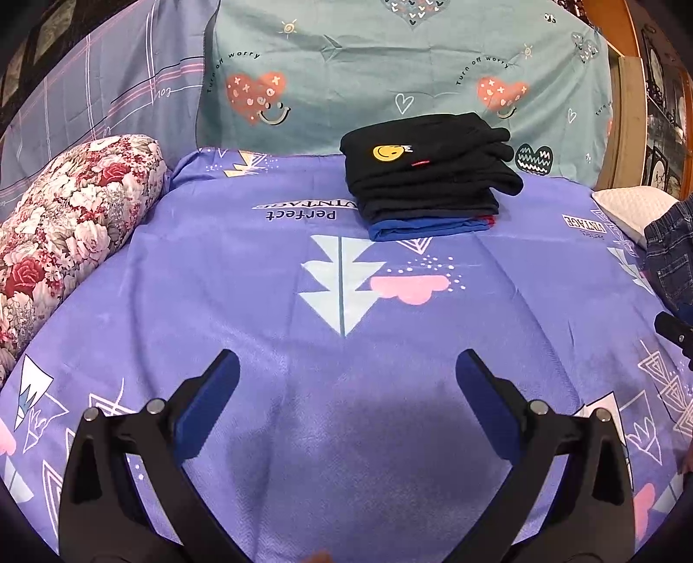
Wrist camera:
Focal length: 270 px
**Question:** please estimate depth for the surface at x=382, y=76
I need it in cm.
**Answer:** Somewhere near 45.5 centimeters.

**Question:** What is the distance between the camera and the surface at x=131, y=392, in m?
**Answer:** Approximately 0.159 meters.

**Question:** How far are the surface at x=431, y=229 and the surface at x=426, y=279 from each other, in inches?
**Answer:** About 3.8 inches, straight-line.

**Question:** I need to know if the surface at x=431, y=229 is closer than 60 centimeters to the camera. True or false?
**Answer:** True.

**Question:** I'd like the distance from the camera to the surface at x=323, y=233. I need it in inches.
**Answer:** 13.8 inches or so.

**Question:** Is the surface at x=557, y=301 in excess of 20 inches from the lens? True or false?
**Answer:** False.

